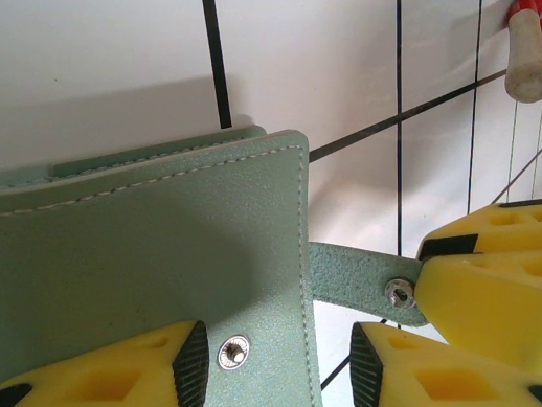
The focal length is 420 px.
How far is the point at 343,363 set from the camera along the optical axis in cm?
18.8

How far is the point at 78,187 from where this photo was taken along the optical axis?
7.4cm

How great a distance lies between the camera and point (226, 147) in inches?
3.55

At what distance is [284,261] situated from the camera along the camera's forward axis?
0.106 meters

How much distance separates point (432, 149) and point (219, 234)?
163 millimetres

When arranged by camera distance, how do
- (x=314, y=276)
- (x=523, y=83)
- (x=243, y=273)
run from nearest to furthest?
1. (x=243, y=273)
2. (x=314, y=276)
3. (x=523, y=83)

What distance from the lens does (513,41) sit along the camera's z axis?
0.773ft

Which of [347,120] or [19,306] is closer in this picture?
[19,306]

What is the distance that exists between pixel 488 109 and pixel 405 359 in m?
0.255

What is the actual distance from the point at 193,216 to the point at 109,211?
0.017 meters

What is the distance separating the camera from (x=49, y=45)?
7.7cm

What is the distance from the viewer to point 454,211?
10.29 inches

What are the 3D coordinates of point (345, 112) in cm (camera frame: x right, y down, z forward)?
(2.8, -3.4, 15.3)

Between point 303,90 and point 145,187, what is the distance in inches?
2.82

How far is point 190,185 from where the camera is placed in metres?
0.086

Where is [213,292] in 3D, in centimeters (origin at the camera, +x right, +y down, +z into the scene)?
(-1.3, 2.0, 9.6)

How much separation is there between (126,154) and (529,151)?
0.413 m

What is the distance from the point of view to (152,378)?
0.067 meters

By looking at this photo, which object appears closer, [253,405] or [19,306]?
[19,306]

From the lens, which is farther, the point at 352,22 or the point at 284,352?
the point at 352,22

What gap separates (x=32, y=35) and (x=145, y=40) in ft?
0.077

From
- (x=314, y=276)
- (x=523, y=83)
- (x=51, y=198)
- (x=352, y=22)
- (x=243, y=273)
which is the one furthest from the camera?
(x=523, y=83)

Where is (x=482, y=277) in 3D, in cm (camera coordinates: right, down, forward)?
(5.2, 1.8, 10.1)
